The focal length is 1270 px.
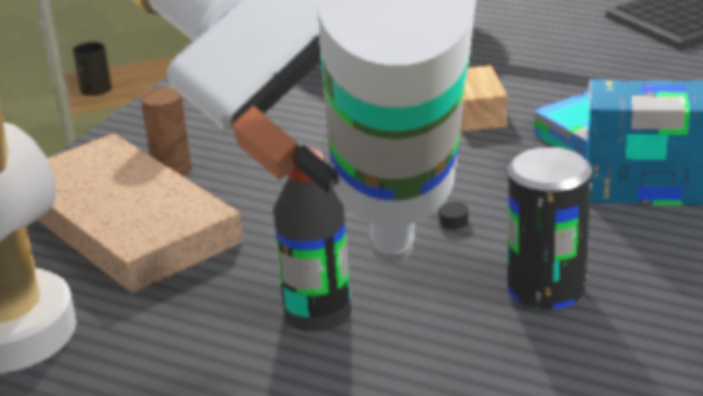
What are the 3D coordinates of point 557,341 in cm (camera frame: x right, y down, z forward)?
(16.5, 11.4, 100.7)

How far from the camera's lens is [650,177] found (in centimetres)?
116.6

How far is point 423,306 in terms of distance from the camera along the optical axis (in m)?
1.060

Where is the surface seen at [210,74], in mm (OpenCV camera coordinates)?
(-83, -73, 752)

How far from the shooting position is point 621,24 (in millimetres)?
1547

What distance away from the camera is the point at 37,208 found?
3.280 ft

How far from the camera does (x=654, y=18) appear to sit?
1523 mm

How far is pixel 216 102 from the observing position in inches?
29.38

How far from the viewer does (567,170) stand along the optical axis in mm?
998

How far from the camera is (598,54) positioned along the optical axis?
4.851 ft

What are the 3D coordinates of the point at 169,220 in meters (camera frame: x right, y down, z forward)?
(-0.162, 0.020, 1.145)

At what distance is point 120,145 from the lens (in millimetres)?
1278
